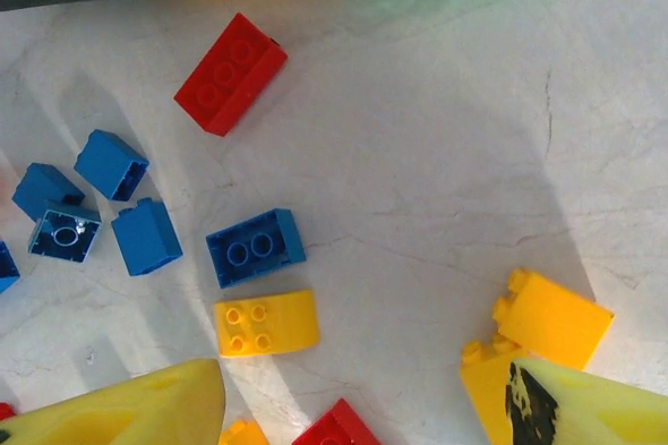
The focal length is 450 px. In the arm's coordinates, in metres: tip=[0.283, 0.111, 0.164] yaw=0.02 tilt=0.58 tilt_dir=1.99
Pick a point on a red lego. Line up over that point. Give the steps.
Red lego: at (230, 77)
Where the gripper would land: (434, 298)
Offset right in the picture ≈ -0.110 m
Offset up in the picture ≈ 0.126 m
Picture right, in the arm's axes = (cos(yaw), sin(yaw)) = (cos(0.02), sin(0.02)) = (1.000, 0.020)
Picture up, in the arm's axes = (-sin(yaw), cos(yaw)) = (-0.020, 1.000)
Move = offset right · picture right + offset up · picture up = -0.110 · (1.000, 0.020) + 0.126 · (-0.020, 1.000) = (-0.113, 0.124) m
Target = tip + move = (0.283, 0.111) + (-0.113, 0.124) = (0.170, 0.235) m
Length of the move = √((-0.113)² + 0.124²) = 0.168 m
Lined up before the move (within 0.02 m)? 0.168 ≥ 0.02, so no
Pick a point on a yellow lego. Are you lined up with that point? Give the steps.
Yellow lego: at (270, 325)
Where the gripper would land: (434, 298)
Offset right in the picture ≈ -0.088 m
Offset up in the picture ≈ -0.014 m
Picture right, in the arm's axes = (cos(yaw), sin(yaw)) = (cos(0.02), sin(0.02)) = (1.000, 0.020)
Picture up, in the arm's axes = (-sin(yaw), cos(yaw)) = (-0.020, 1.000)
Move = offset right · picture right + offset up · picture up = -0.088 · (1.000, 0.020) + (-0.014) · (-0.020, 1.000) = (-0.088, -0.016) m
Target = tip + move = (0.283, 0.111) + (-0.088, -0.016) = (0.195, 0.095) m
Length of the move = √((-0.088)² + (-0.016)²) = 0.089 m
Lined up (within 0.02 m)? 0.089 ≥ 0.02, so no
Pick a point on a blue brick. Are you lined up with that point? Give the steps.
Blue brick: at (260, 246)
Where the gripper would land: (434, 298)
Offset right in the picture ≈ -0.093 m
Offset up in the picture ≈ 0.029 m
Picture right, in the arm's axes = (cos(yaw), sin(yaw)) = (cos(0.02), sin(0.02)) = (1.000, 0.020)
Picture up, in the arm's axes = (-sin(yaw), cos(yaw)) = (-0.020, 1.000)
Move = offset right · picture right + offset up · picture up = -0.093 · (1.000, 0.020) + 0.029 · (-0.020, 1.000) = (-0.094, 0.027) m
Target = tip + move = (0.283, 0.111) + (-0.094, 0.027) = (0.189, 0.138) m
Length of the move = √((-0.094)² + 0.027²) = 0.098 m
Lined up (within 0.02 m)? 0.098 ≥ 0.02, so no
